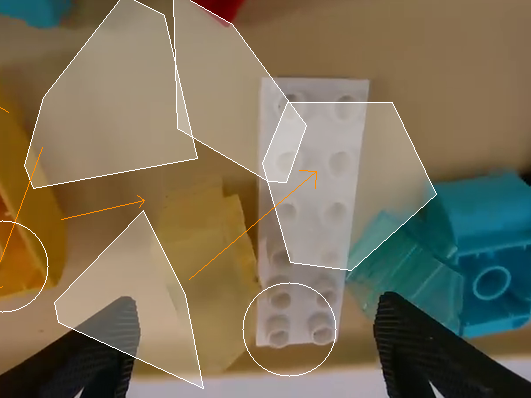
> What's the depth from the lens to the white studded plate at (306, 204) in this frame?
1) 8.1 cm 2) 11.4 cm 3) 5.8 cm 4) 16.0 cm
2
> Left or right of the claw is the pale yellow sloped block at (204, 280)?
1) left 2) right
1
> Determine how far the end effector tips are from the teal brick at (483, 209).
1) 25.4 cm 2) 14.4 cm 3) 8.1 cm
3
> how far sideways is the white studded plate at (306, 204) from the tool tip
right 1.6 cm
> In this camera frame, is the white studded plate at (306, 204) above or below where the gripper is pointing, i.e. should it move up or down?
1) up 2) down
1
